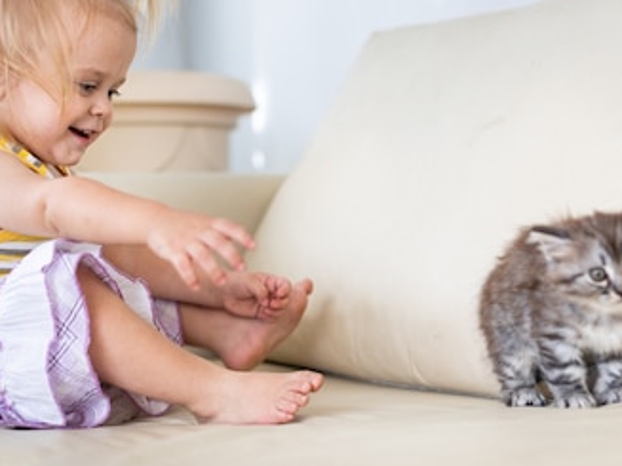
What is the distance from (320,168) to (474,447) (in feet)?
3.15

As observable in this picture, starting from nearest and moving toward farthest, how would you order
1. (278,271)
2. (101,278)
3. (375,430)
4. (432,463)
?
(432,463) < (375,430) < (101,278) < (278,271)

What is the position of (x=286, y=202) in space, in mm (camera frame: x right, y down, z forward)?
(-36, -45, 2058)

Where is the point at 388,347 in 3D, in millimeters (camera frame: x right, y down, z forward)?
(97, 141, 1722)

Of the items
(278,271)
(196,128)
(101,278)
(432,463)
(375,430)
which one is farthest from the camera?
(196,128)

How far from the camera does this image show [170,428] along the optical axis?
1432 millimetres

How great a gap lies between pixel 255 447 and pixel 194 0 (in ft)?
8.51

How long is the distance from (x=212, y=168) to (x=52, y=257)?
146 centimetres

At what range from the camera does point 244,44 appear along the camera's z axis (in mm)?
3449

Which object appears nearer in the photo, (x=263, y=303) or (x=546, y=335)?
(x=546, y=335)

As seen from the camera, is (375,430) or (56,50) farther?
(56,50)

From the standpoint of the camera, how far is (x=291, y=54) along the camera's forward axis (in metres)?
3.24

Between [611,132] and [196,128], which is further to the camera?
[196,128]

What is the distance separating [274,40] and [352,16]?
37cm

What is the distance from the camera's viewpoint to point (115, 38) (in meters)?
1.71

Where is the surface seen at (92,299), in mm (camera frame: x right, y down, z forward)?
(-231, 70, 1495)

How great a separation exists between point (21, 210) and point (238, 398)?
333mm

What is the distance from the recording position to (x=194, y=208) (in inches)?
86.2

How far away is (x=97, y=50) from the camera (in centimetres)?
169

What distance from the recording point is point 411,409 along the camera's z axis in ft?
4.84

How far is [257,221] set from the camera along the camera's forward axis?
222 centimetres

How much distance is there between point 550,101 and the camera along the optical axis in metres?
1.66

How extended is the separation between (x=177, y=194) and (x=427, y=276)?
2.07 feet
